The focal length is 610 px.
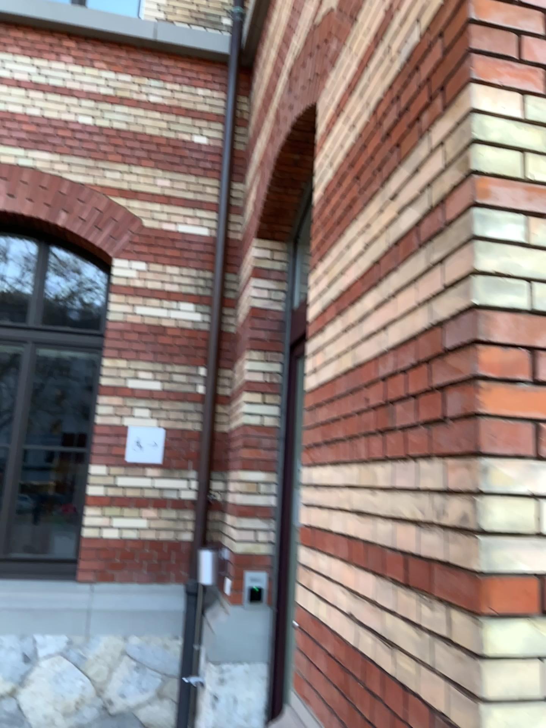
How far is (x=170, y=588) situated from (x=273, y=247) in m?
2.44

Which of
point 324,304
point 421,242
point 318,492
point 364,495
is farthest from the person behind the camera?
point 324,304

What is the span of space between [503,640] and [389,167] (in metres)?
1.21

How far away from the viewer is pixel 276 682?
346cm

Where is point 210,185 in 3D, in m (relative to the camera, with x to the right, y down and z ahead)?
(-0.50, -1.39, 4.91)

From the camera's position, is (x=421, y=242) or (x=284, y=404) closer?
(x=421, y=242)

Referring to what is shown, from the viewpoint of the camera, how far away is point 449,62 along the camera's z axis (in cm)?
139

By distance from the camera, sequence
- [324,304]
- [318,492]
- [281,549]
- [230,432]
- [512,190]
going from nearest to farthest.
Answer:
[512,190], [318,492], [324,304], [281,549], [230,432]

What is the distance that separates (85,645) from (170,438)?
4.78ft

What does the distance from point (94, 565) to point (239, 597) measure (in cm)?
116

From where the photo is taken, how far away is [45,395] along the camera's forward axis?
181 inches

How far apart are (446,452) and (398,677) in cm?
53

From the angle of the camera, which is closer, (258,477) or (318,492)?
(318,492)

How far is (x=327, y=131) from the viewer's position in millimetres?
2414

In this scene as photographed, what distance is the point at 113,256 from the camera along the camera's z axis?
4629 millimetres

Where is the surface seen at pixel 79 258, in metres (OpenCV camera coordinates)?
(-1.51, -0.76, 4.77)

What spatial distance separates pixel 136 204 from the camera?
15.6ft

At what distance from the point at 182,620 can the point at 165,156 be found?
346cm

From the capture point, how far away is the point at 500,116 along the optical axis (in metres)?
1.30

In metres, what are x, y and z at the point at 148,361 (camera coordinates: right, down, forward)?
(-0.92, 0.04, 4.53)

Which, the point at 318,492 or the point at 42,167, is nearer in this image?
the point at 318,492

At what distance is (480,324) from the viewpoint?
1187mm

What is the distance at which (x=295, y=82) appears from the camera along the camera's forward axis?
3168 mm
